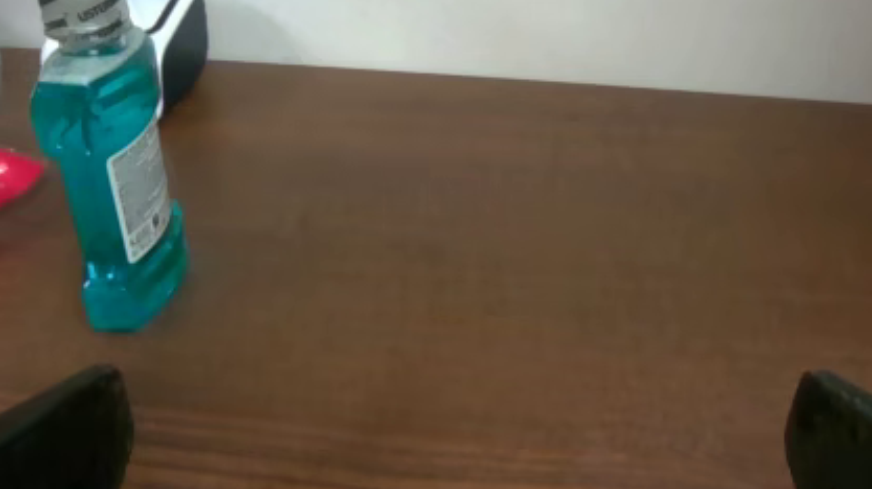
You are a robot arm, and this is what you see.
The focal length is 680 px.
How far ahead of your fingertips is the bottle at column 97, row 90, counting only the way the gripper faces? 185 mm.
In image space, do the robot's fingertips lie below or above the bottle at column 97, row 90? Below.
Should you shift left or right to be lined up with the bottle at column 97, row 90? Left.
